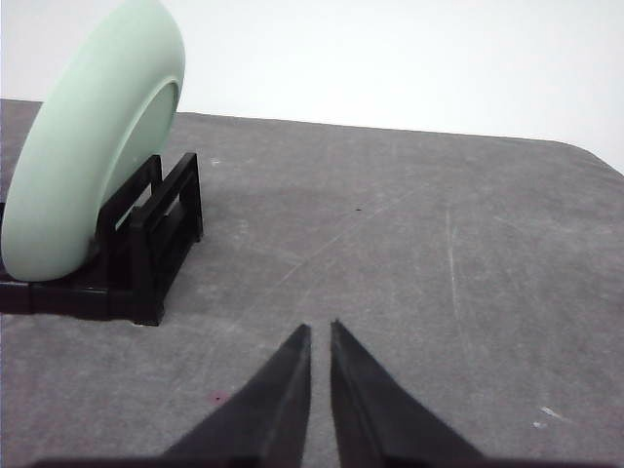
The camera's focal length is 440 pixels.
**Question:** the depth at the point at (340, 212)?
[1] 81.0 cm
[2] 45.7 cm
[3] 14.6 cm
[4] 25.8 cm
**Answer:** [2] 45.7 cm

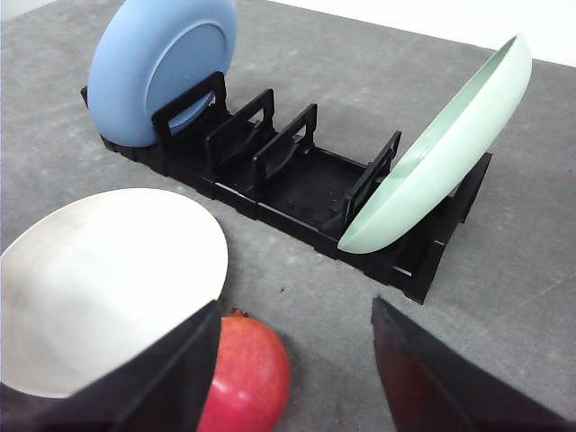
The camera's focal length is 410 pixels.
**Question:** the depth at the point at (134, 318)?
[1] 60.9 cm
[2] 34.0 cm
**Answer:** [2] 34.0 cm

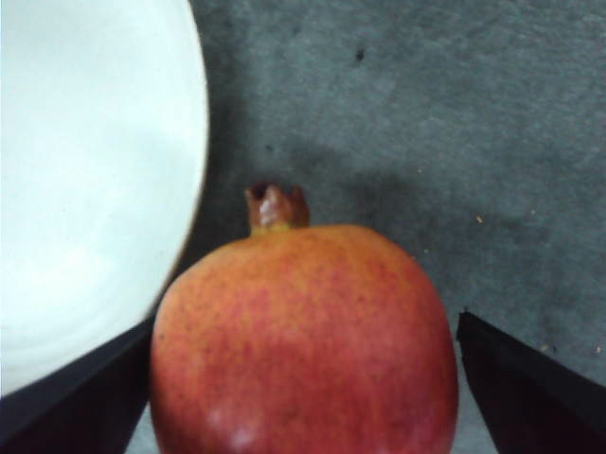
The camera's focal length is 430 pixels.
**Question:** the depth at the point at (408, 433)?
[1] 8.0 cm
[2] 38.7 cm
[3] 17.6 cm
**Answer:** [1] 8.0 cm

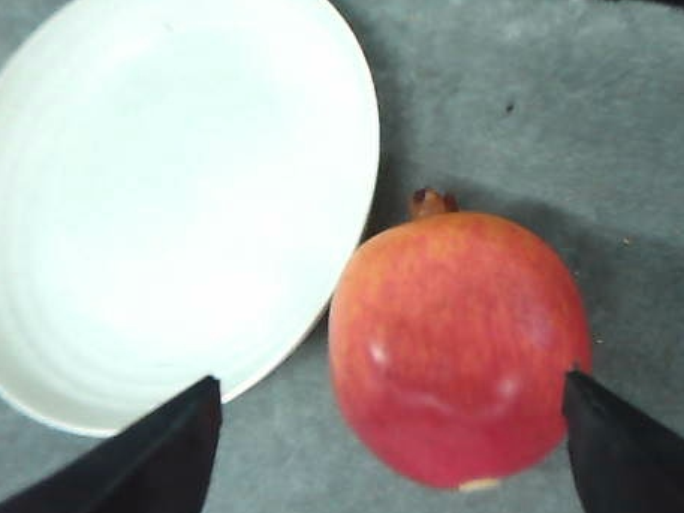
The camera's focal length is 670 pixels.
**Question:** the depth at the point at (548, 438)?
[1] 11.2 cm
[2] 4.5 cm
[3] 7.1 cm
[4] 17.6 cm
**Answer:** [4] 17.6 cm

